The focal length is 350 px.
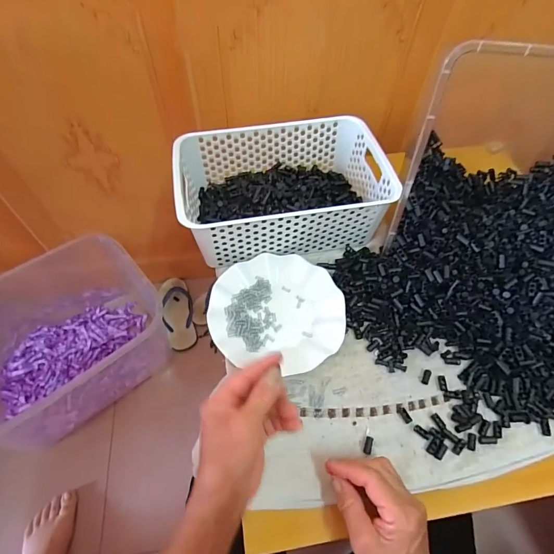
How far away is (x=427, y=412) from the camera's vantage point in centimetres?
42.7

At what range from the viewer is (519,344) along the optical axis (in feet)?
1.46

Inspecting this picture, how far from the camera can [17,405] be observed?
84.4cm

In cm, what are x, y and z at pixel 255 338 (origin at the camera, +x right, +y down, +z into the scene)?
(-2.9, 8.3, 47.0)

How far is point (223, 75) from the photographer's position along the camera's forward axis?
610mm

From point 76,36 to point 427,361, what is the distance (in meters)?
0.70

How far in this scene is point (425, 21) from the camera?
584mm

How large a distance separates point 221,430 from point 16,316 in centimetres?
95.0

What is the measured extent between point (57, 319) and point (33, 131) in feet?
1.96

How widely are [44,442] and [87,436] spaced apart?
0.305ft

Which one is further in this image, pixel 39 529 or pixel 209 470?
pixel 39 529

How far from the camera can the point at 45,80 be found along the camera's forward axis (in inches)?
22.67

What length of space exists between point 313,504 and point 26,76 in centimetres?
74.8

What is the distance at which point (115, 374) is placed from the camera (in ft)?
3.05

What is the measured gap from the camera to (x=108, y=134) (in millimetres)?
668

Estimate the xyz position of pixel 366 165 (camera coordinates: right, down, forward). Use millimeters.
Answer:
(147, -182, 567)

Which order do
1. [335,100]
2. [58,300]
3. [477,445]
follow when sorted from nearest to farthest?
[477,445] < [335,100] < [58,300]

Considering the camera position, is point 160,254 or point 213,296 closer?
point 213,296

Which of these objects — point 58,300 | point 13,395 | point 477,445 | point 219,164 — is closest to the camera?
point 477,445

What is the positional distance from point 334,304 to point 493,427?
239 mm

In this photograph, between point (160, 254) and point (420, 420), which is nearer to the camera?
point (420, 420)

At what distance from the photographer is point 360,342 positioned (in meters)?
0.48

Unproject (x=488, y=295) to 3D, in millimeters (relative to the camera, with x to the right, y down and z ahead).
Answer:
(289, 25, 474)
